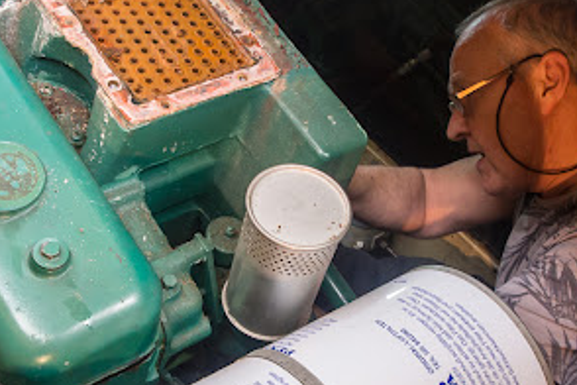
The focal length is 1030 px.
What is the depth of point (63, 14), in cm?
113.4
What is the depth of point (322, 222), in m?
1.04
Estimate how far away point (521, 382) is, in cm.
93.6
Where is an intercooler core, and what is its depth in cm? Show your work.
Pixel: (163, 36)
Opposite edges: (42, 10), (289, 59)
Size in pixels = √((289 − 42)² + (59 − 10)²) = 252 px
Actual size ≈ 28.1 cm
Distance = focal length × actual size / size in pixels = 1030 × 28.1 / 252 = 114.9 cm
